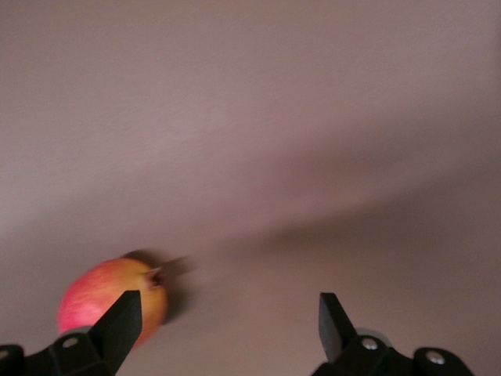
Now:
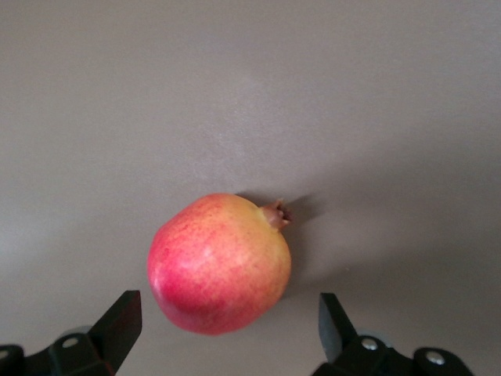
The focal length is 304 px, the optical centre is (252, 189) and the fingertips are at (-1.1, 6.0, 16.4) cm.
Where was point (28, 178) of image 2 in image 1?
out of view
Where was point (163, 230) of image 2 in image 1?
[69, 291]
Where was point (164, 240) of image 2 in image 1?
[69, 300]
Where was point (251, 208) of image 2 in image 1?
[132, 278]
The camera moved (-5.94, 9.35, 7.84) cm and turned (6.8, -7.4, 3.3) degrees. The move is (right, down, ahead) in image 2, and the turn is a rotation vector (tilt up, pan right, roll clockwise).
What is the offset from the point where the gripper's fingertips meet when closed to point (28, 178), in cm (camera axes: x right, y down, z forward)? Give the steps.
Match in image 1: out of view, so can't triangulate
Depth by eye: about 24.5 cm
Right of the camera: about -18.3 cm
Down from the camera: about -0.8 cm
From the fingertips = (right, down, depth) - fingertips = (-18.3, -0.8, 24.5) - (-1.1, 6.0, 16.4) = (-17.2, -6.8, 8.1) cm
Is that point where the fingertips would close? no
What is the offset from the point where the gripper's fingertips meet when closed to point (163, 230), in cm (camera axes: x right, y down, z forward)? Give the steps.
Match in image 1: (69, 291)
Lens distortion: small
Corrected for the turn = (69, 291) rotated by (-6.8, 7.4, -3.3) degrees = (119, 334)
Parallax in y = 334 - 230 = 104 px
Pixels from centre = 334 - 189 = 145 px
Depth = (focal length * move down - pixels from centre * move ahead) / parallax = (304 * 9.35 - 145 * 7.84) / 104 = (2842.4 - 1136.8) / 104 = 1705.6 / 104 = 16.4 cm
Right of the camera = (x - centre x) * depth / focal length = (163 - 252) * 16.4 / 304 = -4.8 cm
Down from the camera = (y - centre y) * depth / focal length = (230 - 189) * 16.4 / 304 = 2.2 cm
From the fingertips = (right, down, depth) - fingertips = (-4.8, 2.2, 16.4) - (-1.1, 6.0, 16.4) = (-3.7, -3.8, 0.0) cm
Is that point where the fingertips would close? no
